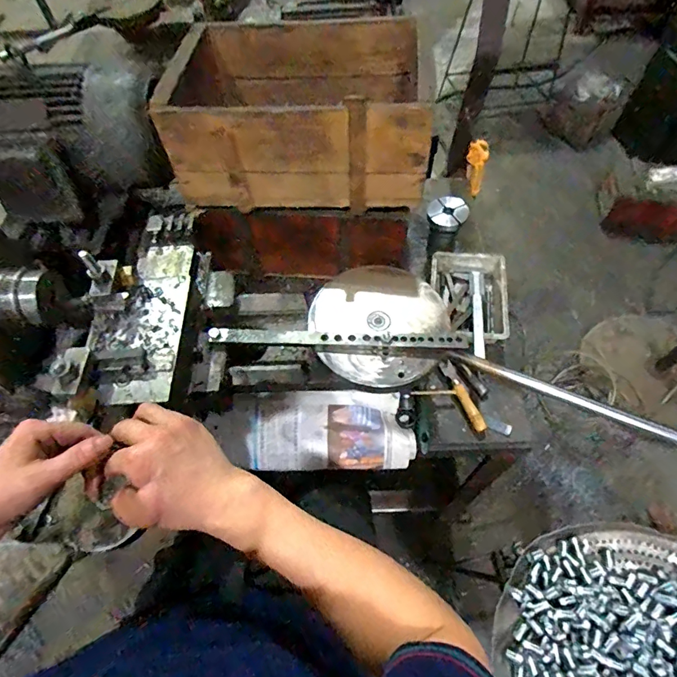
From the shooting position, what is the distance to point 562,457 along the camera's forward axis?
1.382 m

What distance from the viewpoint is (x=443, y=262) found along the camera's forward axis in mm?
796

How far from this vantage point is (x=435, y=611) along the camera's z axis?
324 millimetres

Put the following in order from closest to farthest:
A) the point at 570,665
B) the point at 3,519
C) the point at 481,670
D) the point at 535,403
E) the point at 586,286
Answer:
the point at 481,670 < the point at 3,519 < the point at 570,665 < the point at 535,403 < the point at 586,286

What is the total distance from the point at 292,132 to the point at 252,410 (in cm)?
38.6

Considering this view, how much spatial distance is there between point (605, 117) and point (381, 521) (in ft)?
7.053

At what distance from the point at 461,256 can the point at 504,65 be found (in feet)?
6.196

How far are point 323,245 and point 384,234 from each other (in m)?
0.108

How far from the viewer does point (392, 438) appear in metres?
0.639

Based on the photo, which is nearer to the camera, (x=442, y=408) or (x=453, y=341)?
(x=453, y=341)

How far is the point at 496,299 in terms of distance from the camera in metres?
0.756

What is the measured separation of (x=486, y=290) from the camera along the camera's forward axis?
2.532 ft

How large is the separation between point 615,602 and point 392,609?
0.435 meters

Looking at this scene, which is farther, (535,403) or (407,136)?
(535,403)

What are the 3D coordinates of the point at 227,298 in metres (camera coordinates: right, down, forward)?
(-0.162, -0.059, 0.639)

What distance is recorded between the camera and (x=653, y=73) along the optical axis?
190.2cm

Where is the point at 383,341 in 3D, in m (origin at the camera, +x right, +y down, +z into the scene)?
(0.059, 0.003, 0.567)

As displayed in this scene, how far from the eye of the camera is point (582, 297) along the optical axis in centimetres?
170.3

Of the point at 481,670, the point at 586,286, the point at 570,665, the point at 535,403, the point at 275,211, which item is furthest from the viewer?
the point at 586,286

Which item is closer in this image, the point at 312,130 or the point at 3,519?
the point at 3,519

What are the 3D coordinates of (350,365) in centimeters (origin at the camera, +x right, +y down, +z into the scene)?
(1.5, 3.6, 57.2)

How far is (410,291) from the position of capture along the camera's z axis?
2.011 feet

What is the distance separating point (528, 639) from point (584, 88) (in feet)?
8.168
